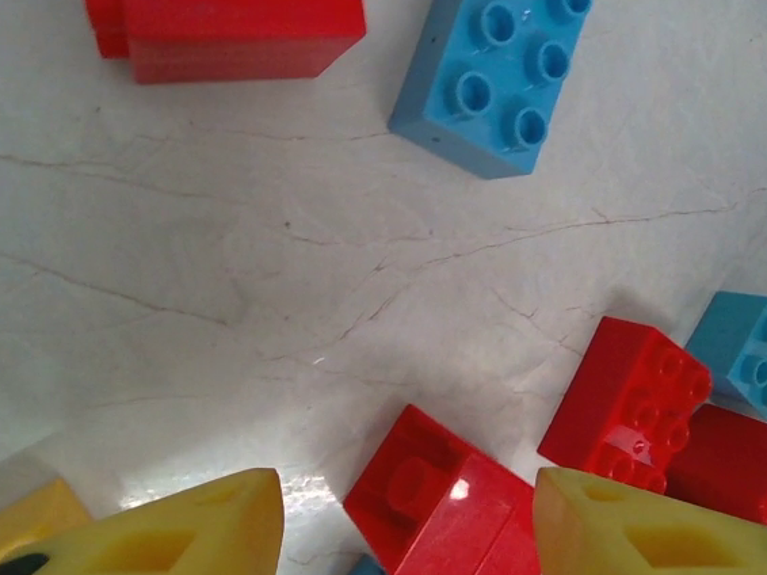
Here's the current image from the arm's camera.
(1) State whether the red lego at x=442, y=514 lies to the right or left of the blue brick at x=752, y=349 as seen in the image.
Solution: Left
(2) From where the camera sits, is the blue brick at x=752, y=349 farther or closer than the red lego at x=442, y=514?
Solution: Farther
